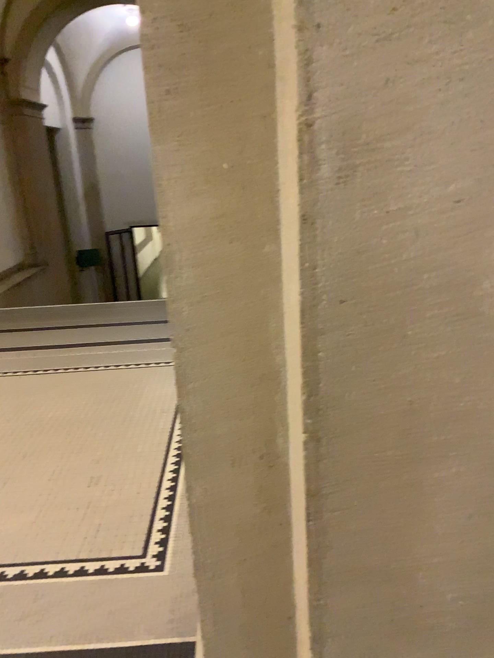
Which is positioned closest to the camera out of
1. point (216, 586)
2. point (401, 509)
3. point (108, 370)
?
point (401, 509)

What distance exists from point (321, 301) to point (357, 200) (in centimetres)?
13

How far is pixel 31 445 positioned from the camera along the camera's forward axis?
321 centimetres

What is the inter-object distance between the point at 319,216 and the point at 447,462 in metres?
0.38

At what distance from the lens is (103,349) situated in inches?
187

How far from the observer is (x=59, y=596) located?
6.73 ft

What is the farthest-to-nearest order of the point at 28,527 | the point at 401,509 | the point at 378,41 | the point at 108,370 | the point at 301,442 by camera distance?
the point at 108,370 → the point at 28,527 → the point at 301,442 → the point at 401,509 → the point at 378,41

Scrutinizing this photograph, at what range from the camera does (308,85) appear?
0.61 metres

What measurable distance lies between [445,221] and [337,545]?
1.54 feet

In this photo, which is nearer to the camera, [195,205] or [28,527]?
[195,205]

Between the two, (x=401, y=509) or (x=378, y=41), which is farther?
(x=401, y=509)

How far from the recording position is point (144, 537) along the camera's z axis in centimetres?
230

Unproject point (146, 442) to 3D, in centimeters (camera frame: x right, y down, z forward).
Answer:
(-57, 70, 316)

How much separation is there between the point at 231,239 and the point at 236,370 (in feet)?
0.70

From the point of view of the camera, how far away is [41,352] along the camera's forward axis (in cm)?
480

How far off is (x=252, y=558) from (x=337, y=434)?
403 millimetres

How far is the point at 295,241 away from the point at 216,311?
203mm

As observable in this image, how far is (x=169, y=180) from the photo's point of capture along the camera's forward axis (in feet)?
2.60

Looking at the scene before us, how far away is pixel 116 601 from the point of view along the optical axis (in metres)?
2.01

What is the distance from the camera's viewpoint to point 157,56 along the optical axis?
2.46 feet

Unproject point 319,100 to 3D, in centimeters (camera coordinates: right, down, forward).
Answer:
(8, -25, 61)

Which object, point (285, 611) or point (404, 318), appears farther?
point (285, 611)

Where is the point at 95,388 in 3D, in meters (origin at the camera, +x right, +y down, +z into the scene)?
(-1.10, 0.49, 3.99)
